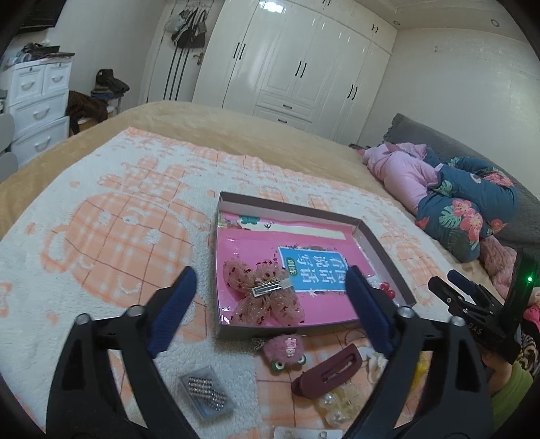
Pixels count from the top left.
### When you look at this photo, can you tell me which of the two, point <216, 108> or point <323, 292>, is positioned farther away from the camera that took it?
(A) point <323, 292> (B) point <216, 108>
B

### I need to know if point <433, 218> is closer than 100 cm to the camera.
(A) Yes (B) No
A

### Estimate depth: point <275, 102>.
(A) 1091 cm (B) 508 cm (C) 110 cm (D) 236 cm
D

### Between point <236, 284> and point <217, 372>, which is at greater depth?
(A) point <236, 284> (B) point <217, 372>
A

